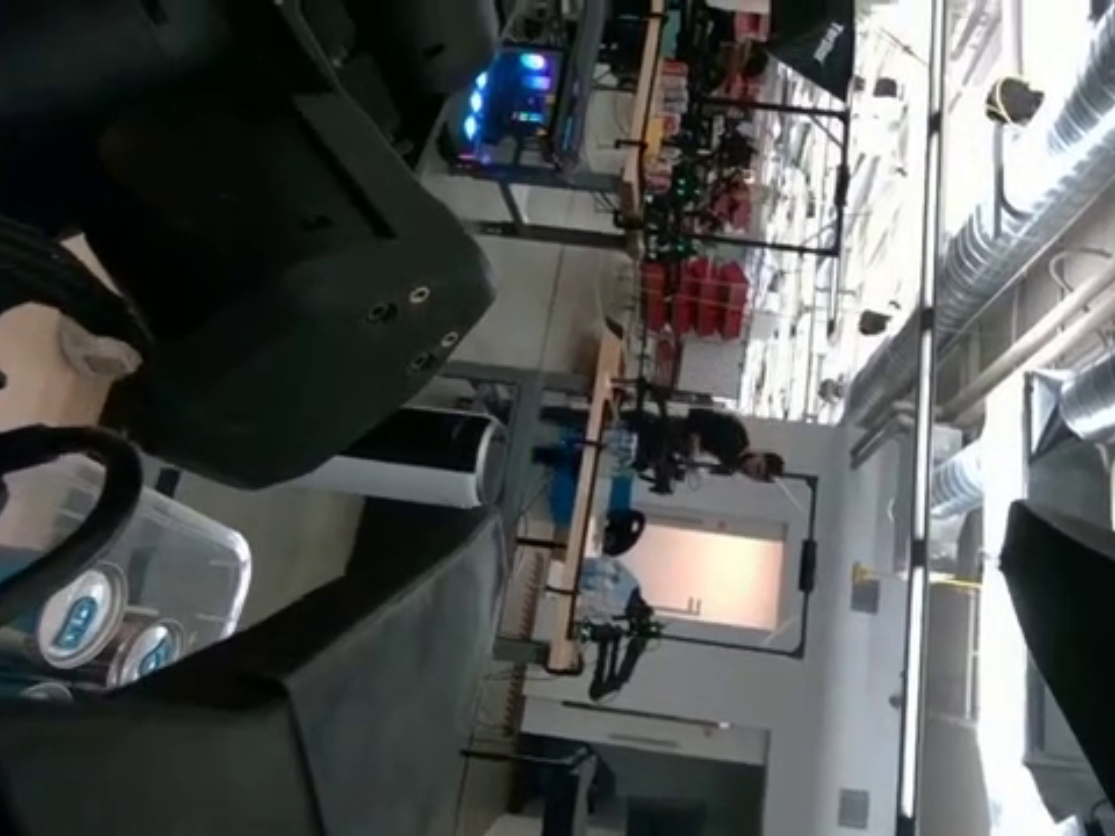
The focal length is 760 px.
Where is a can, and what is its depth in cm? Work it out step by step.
Pixel: (147, 646)
Opposite edges: (75, 674), (177, 623)
Apparent span = √((177 - 75)² + (674 - 623)²) = 114 px
Real span ≈ 6.1 cm
Depth = focal length × real span / apparent span = 760 × 6.1 / 114 = 40.7 cm
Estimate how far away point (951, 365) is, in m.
5.037
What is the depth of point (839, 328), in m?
5.250
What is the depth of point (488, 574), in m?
0.101
